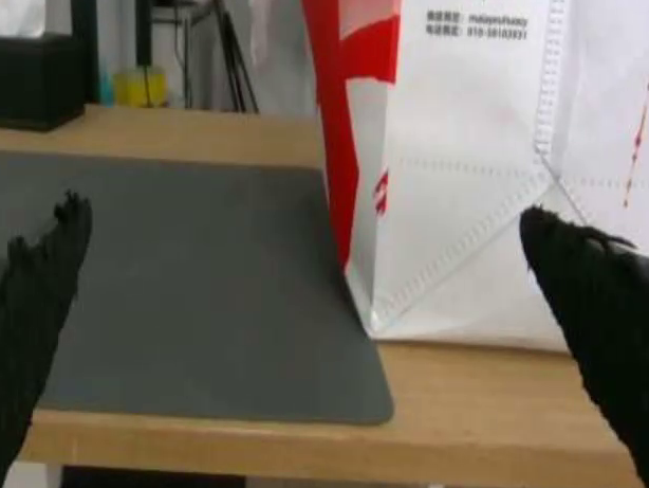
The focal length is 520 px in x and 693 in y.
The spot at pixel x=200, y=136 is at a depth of 744 mm.
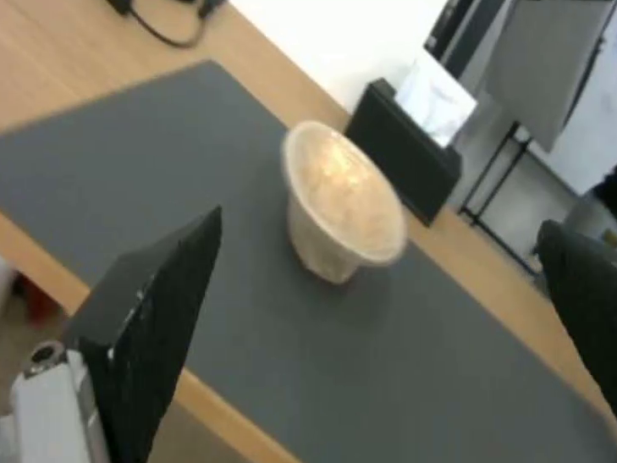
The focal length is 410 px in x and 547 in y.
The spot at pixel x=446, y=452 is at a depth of 377 mm.
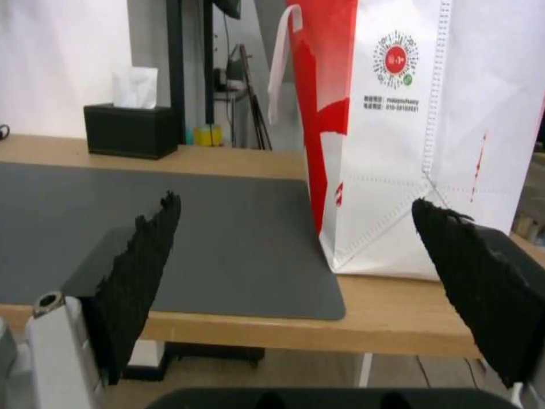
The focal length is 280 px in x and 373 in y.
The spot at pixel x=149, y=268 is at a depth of 97 mm.
